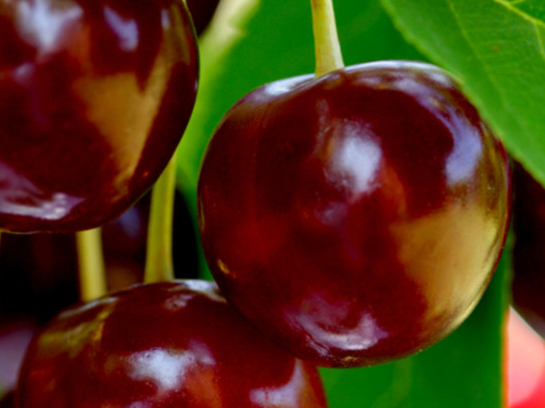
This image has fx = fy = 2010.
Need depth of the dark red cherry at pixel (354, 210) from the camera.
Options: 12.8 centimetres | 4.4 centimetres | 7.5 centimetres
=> 12.8 centimetres
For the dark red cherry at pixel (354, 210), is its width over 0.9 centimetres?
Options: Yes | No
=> Yes
